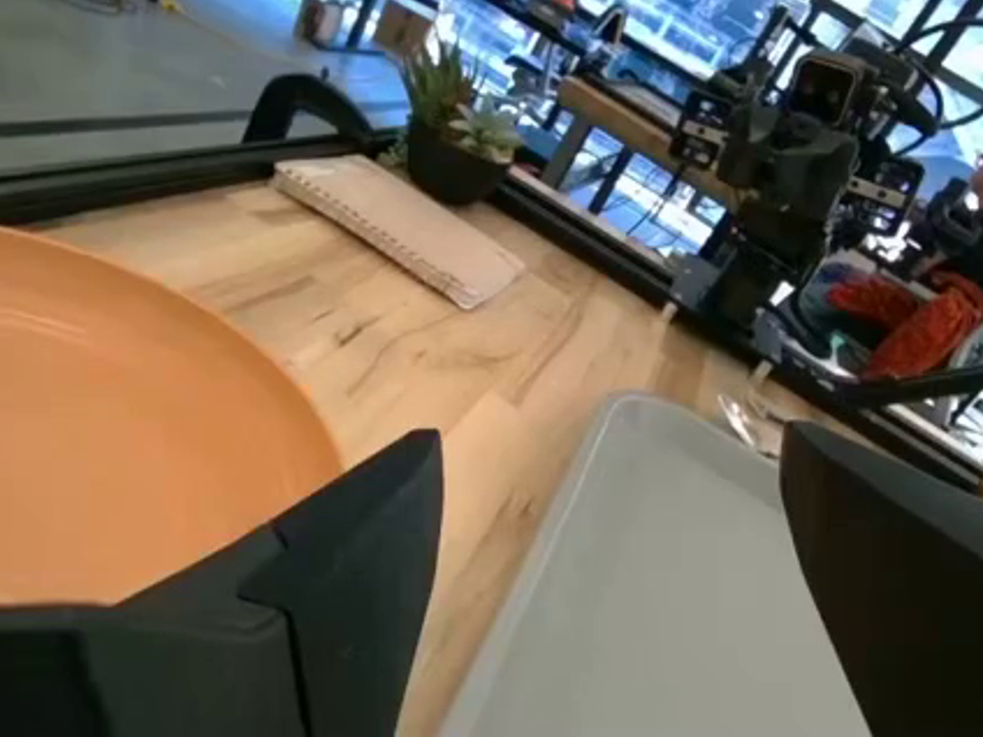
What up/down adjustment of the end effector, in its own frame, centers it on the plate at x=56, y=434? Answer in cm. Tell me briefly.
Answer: Shift 7.5 cm down.
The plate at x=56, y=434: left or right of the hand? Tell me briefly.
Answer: Left, that's it.
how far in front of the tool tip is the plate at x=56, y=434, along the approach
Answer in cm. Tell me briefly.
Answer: It's 14.7 cm.
